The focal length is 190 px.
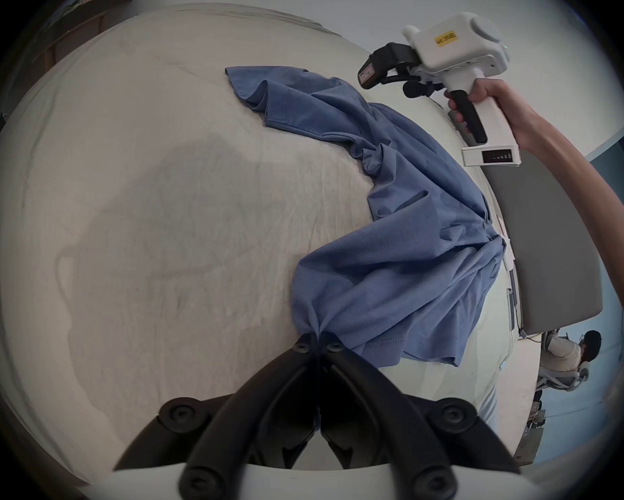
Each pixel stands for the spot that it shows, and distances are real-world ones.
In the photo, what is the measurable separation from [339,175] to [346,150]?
0.135ft

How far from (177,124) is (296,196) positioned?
0.121m

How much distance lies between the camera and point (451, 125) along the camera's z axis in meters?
0.814

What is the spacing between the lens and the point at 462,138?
83.0 centimetres

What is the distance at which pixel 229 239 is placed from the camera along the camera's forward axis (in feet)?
0.358

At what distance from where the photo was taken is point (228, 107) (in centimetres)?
13.7

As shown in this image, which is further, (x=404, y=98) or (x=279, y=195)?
(x=404, y=98)

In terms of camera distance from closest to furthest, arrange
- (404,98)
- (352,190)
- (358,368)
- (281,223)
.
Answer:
(358,368), (281,223), (352,190), (404,98)

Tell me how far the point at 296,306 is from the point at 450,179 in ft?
0.764

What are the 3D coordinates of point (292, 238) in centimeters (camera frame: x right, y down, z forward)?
(-1.3, -0.7, 12.8)

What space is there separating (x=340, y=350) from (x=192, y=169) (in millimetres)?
142

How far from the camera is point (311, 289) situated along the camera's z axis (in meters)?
0.120

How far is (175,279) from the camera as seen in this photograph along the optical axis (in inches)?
3.50

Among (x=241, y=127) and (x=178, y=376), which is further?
(x=241, y=127)

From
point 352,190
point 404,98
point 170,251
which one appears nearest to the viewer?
point 170,251

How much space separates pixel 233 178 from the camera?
12.1 cm

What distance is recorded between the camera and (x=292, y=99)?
14.4 centimetres

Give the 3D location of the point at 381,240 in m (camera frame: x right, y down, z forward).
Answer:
(0.047, -0.006, 0.125)

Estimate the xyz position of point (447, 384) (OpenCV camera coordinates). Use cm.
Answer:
(16.9, 17.0, 16.4)

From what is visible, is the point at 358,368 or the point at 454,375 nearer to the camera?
the point at 358,368

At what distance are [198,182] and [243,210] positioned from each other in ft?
0.123

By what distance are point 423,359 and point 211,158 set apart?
0.254 metres

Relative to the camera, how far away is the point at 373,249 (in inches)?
4.96
